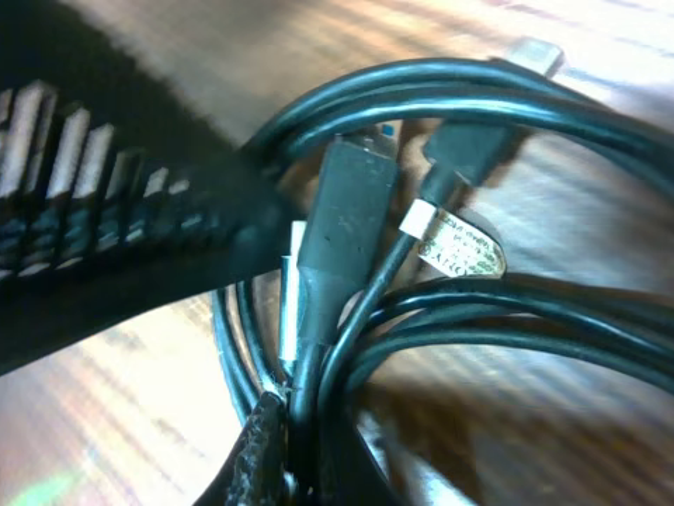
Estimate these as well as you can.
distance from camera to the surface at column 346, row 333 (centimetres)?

8.4 centimeters

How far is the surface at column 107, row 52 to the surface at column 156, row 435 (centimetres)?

12.9 centimeters

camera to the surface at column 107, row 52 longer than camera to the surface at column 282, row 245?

No

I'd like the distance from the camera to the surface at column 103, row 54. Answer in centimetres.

5.9 centimeters

